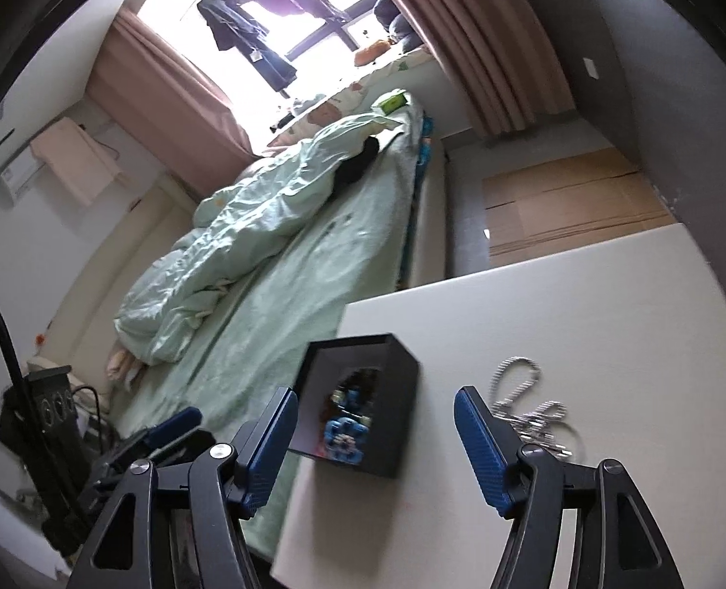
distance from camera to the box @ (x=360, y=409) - 23.8 cm.
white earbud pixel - White earbud not found.
